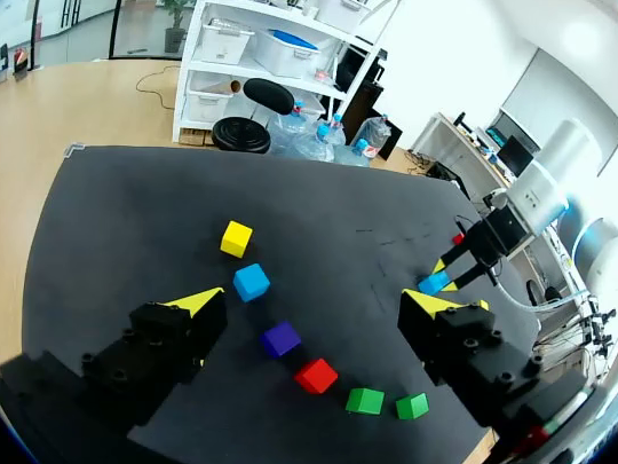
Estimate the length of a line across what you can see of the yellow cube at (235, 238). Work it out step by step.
True span ≈ 3.9 cm
Edge pixels: (229, 254), (241, 225)
Span in the image = √((241 - 229)² + (254 - 225)²) = 31 px
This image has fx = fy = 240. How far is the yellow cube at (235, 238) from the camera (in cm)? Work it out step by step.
Distance from the camera = focal length · true span / span in the image = 240 · 3.9 / 31 = 30.2 cm
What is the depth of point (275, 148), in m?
1.416
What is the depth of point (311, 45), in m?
1.286
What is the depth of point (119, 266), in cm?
20.5
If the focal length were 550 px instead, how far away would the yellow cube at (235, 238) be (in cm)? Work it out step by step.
Distance from the camera = focal length · true span / span in the image = 550 · 3.9 / 31 = 69.2 cm
